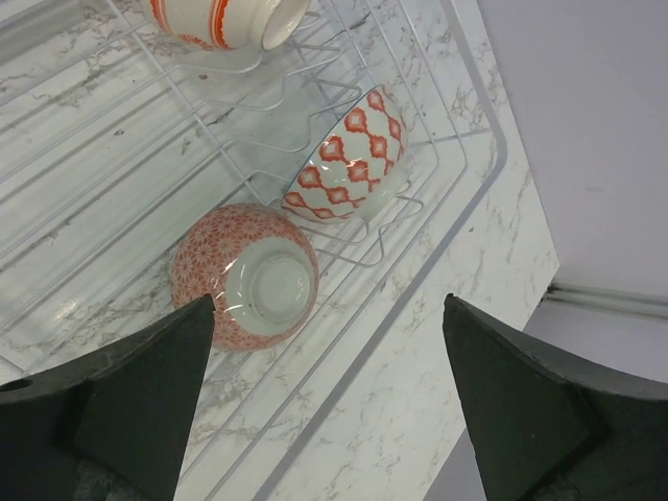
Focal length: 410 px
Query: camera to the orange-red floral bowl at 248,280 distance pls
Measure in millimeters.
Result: 267 mm
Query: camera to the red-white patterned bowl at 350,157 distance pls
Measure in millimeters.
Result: 257 mm
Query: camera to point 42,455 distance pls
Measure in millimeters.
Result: 63 mm
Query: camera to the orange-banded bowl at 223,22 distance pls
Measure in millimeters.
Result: 226 mm
